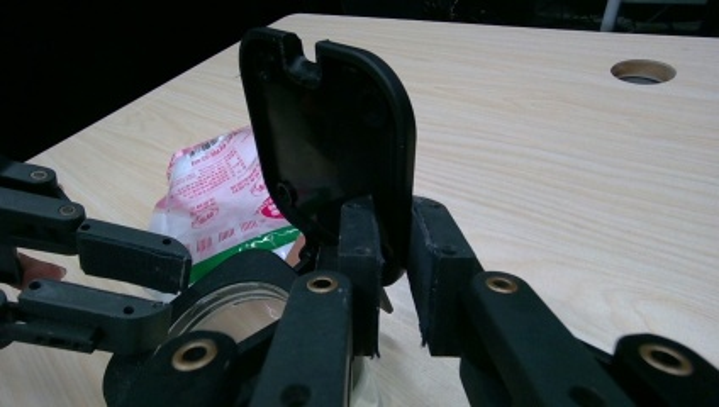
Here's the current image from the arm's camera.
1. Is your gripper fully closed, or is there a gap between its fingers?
There is a gap
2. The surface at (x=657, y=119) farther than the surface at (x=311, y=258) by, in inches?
5.9 inches
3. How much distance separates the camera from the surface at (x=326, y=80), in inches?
3.2 inches
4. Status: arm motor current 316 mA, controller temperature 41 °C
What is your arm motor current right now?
316 mA
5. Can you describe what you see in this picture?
Black gripper fingers are near an upright black lid on a light wood-grain table, with a pink and white package behind it and another gripper on the left.
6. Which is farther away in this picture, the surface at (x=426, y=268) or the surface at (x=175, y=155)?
the surface at (x=175, y=155)
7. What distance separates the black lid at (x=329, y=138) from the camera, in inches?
3.6 inches
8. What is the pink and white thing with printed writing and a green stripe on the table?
A plastic package
